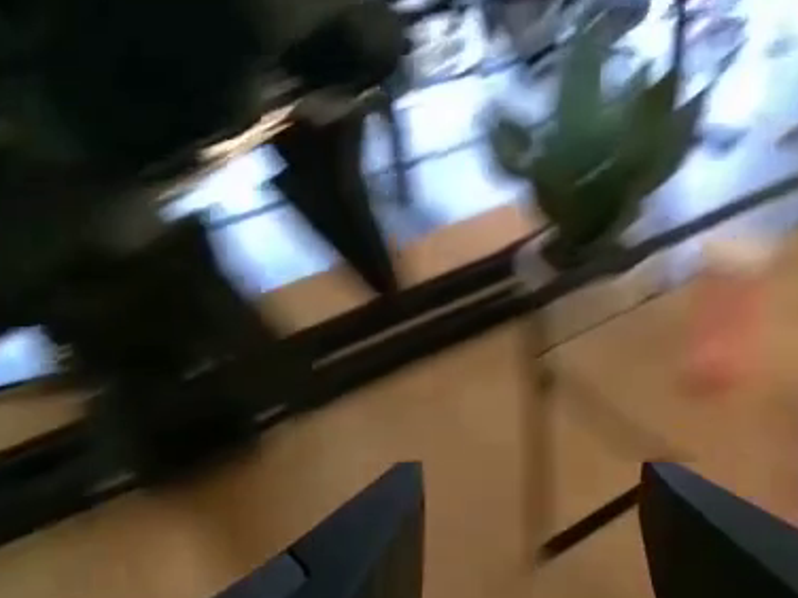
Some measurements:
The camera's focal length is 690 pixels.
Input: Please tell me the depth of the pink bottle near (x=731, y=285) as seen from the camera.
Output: 25.0 centimeters
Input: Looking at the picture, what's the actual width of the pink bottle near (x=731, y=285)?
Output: 2.7 centimeters
